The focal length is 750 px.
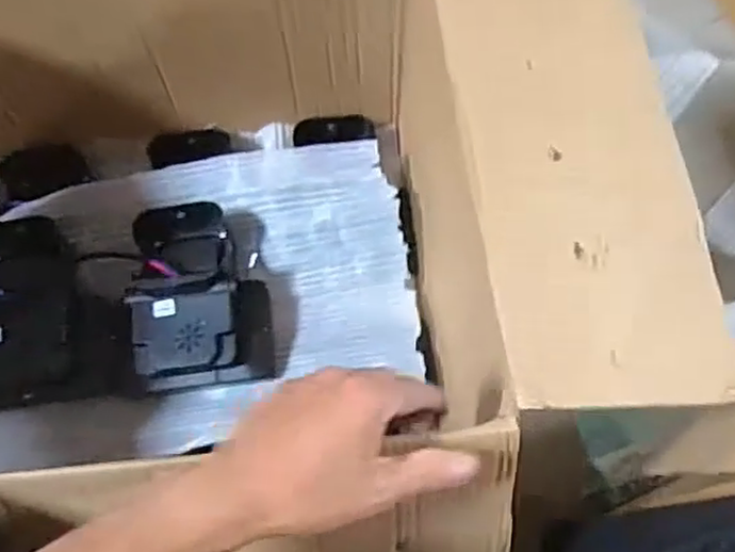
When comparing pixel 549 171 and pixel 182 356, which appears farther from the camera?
pixel 182 356

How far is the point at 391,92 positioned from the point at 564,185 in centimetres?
37.4

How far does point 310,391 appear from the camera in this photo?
389mm

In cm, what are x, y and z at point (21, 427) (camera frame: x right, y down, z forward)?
(-34.1, 15.0, 74.0)

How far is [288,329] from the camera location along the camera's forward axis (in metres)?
0.793

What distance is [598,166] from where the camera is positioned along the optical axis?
1.777ft

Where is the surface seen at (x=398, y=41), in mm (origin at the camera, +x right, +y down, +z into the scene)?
(32, -240, 766)

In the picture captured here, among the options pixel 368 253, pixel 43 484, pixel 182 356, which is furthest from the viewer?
pixel 368 253

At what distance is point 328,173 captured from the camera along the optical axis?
83.5cm

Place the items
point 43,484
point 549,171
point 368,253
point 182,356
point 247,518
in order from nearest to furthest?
point 247,518 → point 43,484 → point 549,171 → point 182,356 → point 368,253

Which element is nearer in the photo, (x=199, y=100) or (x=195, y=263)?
(x=195, y=263)

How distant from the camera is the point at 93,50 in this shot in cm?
79.2

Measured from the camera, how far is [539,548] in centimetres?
62.2

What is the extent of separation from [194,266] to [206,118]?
0.211m

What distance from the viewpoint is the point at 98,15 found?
0.756 metres

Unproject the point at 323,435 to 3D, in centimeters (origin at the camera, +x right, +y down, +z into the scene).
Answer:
(-2.3, 8.2, 38.5)

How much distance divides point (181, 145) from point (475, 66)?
0.449 metres

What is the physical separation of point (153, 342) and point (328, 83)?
347mm

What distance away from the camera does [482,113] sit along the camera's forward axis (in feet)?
1.679

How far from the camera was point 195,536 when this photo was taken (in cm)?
34.6

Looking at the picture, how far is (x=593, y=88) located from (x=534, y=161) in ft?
0.278

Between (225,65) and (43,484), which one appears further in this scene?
(225,65)

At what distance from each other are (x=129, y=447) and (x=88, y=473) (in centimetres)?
37.1
